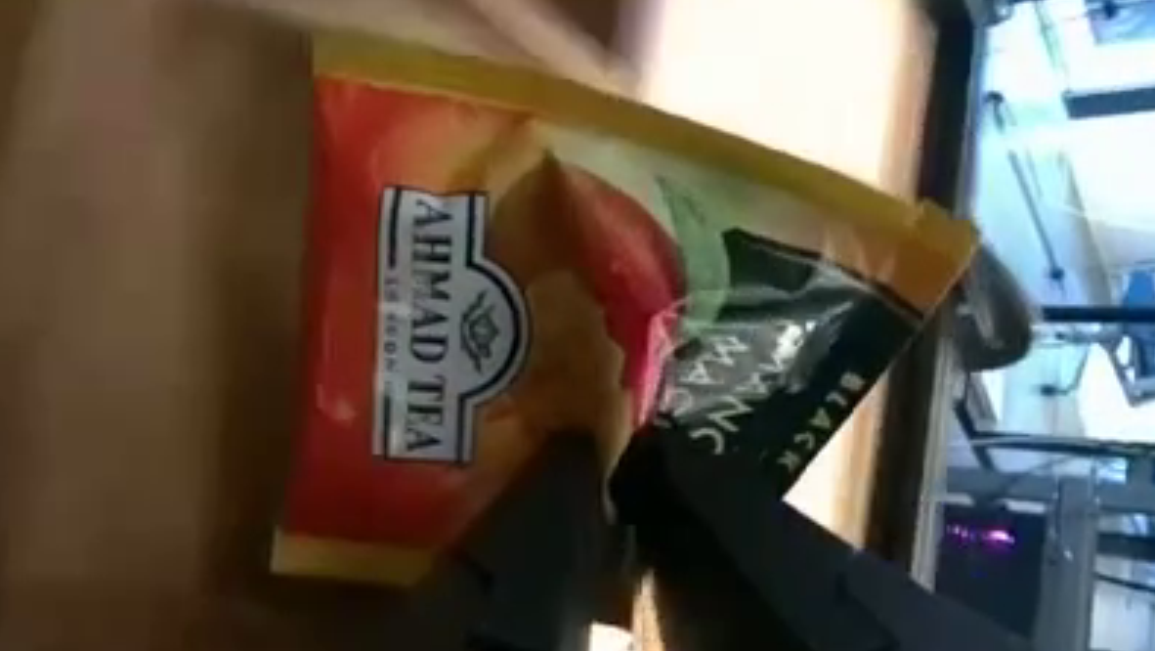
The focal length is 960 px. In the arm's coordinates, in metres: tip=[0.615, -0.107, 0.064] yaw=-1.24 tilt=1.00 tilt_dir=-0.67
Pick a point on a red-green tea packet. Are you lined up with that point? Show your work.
Red-green tea packet: at (467, 332)
Where the gripper would land if lowered vertically: (631, 467)
Offset right in the image ~ -0.014 m
Offset up in the image ~ 0.015 m
Image right, in the arm's axes = (cos(yaw), sin(yaw)) = (cos(-1.24), sin(-1.24)) = (0.325, -0.946)
Image up, in the arm's axes = (-sin(yaw), cos(yaw)) = (0.946, 0.325)
Move = offset right * image right + offset up * image up = -0.014 * (0.325, -0.946) + 0.015 * (0.946, 0.325) = (0.010, 0.018) m
Goal = tip + move = (0.615, -0.107) + (0.010, 0.018) = (0.625, -0.089) m
Distance to move = sqrt(0.010**2 + 0.018**2) = 0.021 m
Lined up (within 0.02 m)? 0.021 >= 0.02, so no
